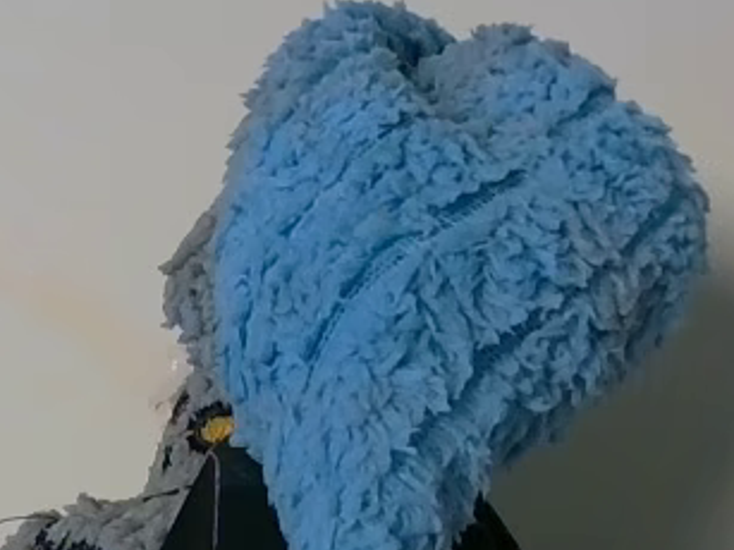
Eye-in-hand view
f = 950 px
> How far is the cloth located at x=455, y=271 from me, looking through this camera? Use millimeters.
About 95 millimeters
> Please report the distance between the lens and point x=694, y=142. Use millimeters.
About 204 millimeters
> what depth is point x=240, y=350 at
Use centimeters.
About 10.1 centimeters
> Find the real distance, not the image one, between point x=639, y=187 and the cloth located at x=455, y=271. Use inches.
About 0.9 inches
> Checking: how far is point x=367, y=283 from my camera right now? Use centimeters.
About 9.5 centimeters
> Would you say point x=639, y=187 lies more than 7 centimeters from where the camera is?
Yes
